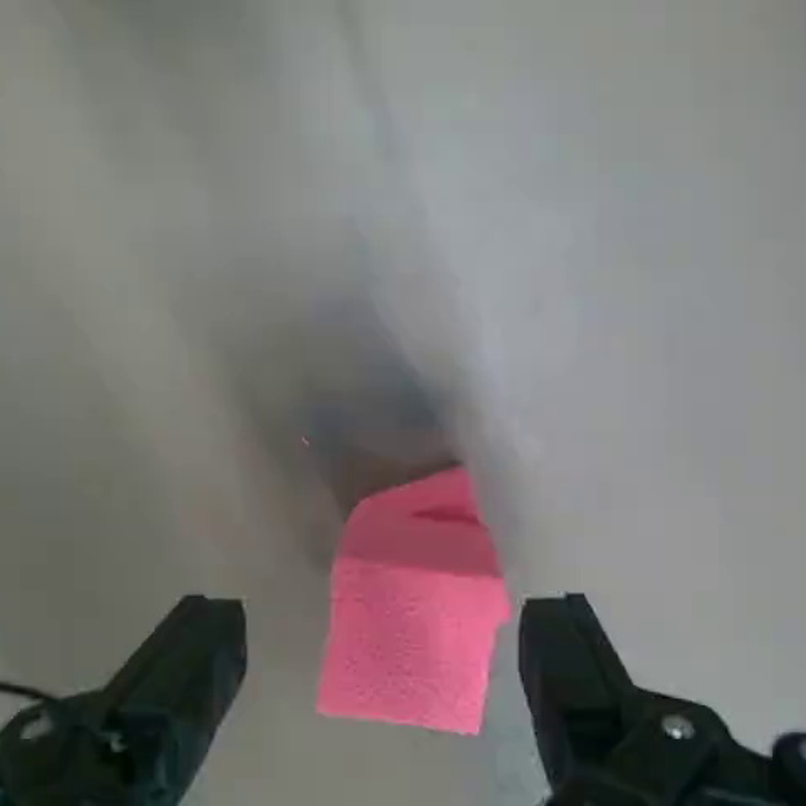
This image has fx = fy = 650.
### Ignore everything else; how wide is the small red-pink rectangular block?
Probably around 6.3 cm.

